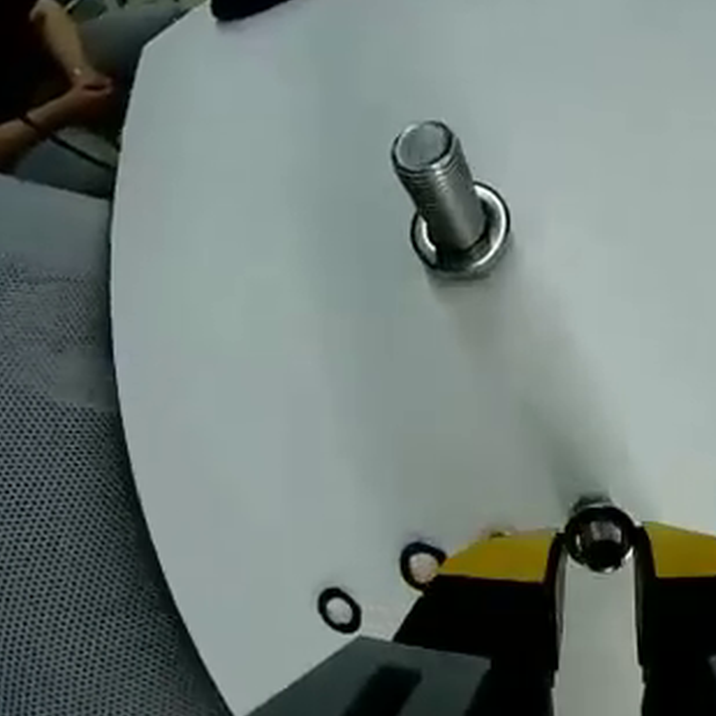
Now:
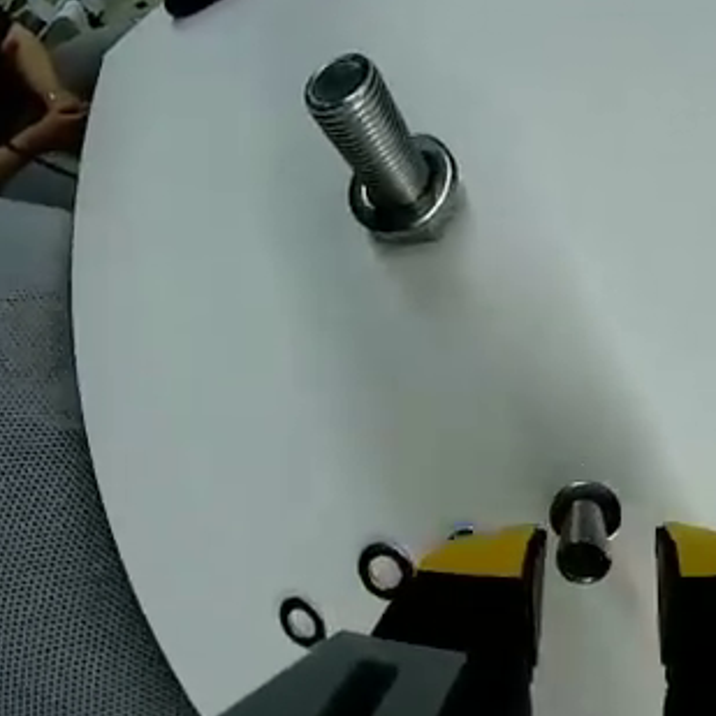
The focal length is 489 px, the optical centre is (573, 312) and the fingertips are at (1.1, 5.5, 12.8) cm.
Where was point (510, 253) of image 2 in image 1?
[550, 289]
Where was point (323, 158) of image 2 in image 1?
[376, 184]
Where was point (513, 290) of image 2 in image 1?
[553, 327]
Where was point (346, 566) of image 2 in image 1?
[386, 561]
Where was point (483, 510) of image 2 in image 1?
[519, 514]
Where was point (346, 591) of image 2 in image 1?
[386, 583]
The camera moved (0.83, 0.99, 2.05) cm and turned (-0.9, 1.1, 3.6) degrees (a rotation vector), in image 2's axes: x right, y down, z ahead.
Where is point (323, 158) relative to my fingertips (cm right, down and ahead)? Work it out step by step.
Match in image 1: (376, 184)
Lens distortion: too large to triangulate
Estimated depth ≈ 17.5 cm
Right of the camera ≈ -10.3 cm
Down from the camera ≈ -6.3 cm
From the fingertips = (right, down, depth) - fingertips = (-10.3, -6.3, 17.5) - (1.1, 5.5, 12.8) = (-11.4, -11.8, 4.7) cm
Would closing now pinch that exact spot? no
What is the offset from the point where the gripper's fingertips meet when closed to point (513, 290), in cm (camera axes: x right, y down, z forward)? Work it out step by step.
Match in image 1: (553, 327)
Lens distortion: small
With the camera's turn undone = (553, 327) rotated by (0.9, -1.1, -3.6) degrees = (544, 321)
Parallax in x = 544 - 513 = 31 px
Pixels from centre = 544 - 573 = -29 px
Depth = (focal length * move right - pixels from centre * move ahead) / parallax = (489 * 0.83 - (-29) * 2.05) / 31 = (405.87 - (-59.45)) / 31 = 465.32 / 31 = 15.0 cm
Right of the camera = (x - centre x) * depth / focal length = (513 - 573) * 15.0 / 489 = -1.8 cm
Down from the camera = (y - centre y) * depth / focal length = (290 - 312) * 15.0 / 489 = -0.7 cm
From the fingertips = (right, down, depth) - fingertips = (-1.8, -0.7, 15.0) - (1.1, 5.5, 12.8) = (-2.9, -6.2, 2.2) cm
Would closing now pinch that exact spot? no
